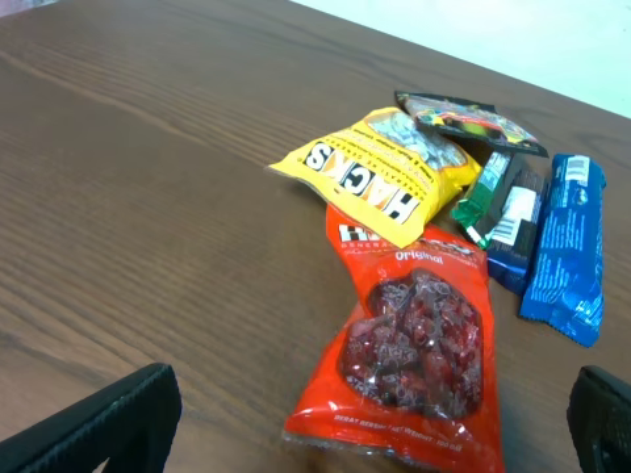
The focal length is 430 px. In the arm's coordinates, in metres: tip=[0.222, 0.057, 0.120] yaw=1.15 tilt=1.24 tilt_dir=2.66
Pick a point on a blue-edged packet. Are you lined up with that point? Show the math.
Blue-edged packet: at (565, 297)
Going straight down, the gripper lands: below the picture
Offset right in the picture ≈ 0.147 m
Offset up in the picture ≈ 0.124 m
Picture right, in the arm's axes = (cos(yaw), sin(yaw)) = (cos(1.15), sin(1.15)) = (0.408, 0.913)
Picture up, in the arm's axes = (-sin(yaw), cos(yaw)) = (-0.913, 0.408)
Move = offset right × picture right + offset up × picture up = 0.147 × (0.408, 0.913) + 0.124 × (-0.913, 0.408) = (-0.053, 0.185) m
Target = tip + move = (0.222, 0.057) + (-0.053, 0.185) = (0.169, 0.242) m
Length of the move = √((-0.053)² + 0.185²) = 0.192 m
Lined up (within 0.02 m)? 0.192 ≥ 0.02, so no
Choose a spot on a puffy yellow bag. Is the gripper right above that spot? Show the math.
Puffy yellow bag: at (387, 170)
Going straight down, the gripper lands: below the picture
Offset right in the picture ≈ 0.025 m
Offset up in the picture ≈ 0.193 m
Picture right, in the arm's axes = (cos(yaw), sin(yaw)) = (cos(1.15), sin(1.15)) = (0.408, 0.913)
Picture up, in the arm's axes = (-sin(yaw), cos(yaw)) = (-0.913, 0.408)
Move = offset right × picture right + offset up × picture up = 0.025 × (0.408, 0.913) + 0.193 × (-0.913, 0.408) = (-0.166, 0.102) m
Target = tip + move = (0.222, 0.057) + (-0.166, 0.102) = (0.056, 0.159) m
Length of the move = √((-0.166)² + 0.102²) = 0.195 m
Lined up (within 0.02 m)? 0.195 ≥ 0.02, so no
